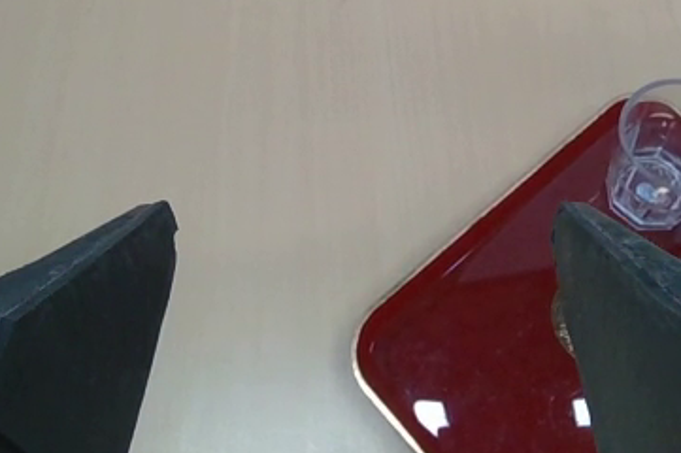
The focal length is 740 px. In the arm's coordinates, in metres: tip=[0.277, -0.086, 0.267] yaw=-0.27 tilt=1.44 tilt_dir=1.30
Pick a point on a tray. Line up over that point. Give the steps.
Tray: pixel (459, 361)
Spot straight below the gripper: (397, 433)
Gap right in the picture ~ 0.032 m
Gap up in the picture ~ 0.036 m
Picture right, in the arm's axes = (cos(yaw), sin(yaw)) = (cos(-0.27), sin(-0.27)) = (0.964, -0.267)
Picture up, in the arm's axes = (-sin(yaw), cos(yaw)) = (0.267, 0.964)
Move = gap right * picture right + gap up * picture up = 0.032 * (0.964, -0.267) + 0.036 * (0.267, 0.964) = (0.040, 0.026) m
Target = tip + move = (0.277, -0.086) + (0.040, 0.026) = (0.317, -0.060) m
Length of the move = sqrt(0.040**2 + 0.026**2) = 0.048 m
Already lined up (within 0.02 m)? 0.048 >= 0.02, so no
